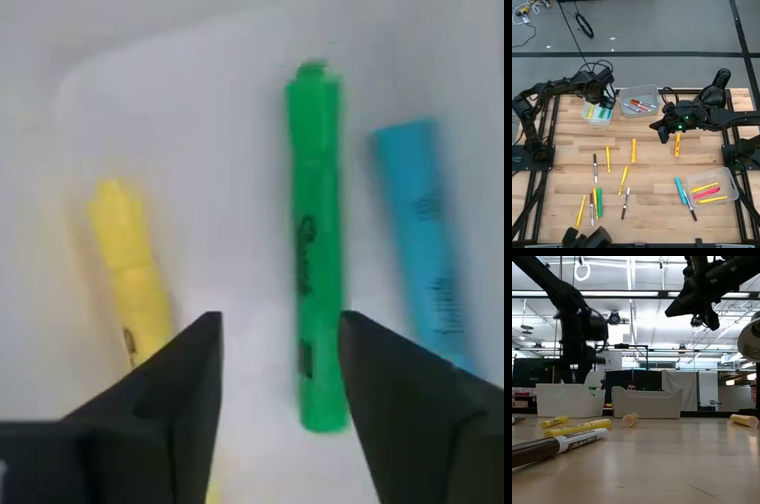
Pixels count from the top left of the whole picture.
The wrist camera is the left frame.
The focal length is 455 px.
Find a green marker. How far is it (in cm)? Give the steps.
Position in the image: (314, 251)
Opposite edges: (313, 62), (321, 431)
Size in the image = √((321 − 313)² + (431 − 62)²) = 369 px
Actual size ≈ 12.2 cm
Depth = focal length × actual size ÷ size in the image = 455 × 12.2 ÷ 369 = 15.0 cm
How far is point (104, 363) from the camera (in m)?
0.155
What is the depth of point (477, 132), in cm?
15.0
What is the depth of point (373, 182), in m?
0.154
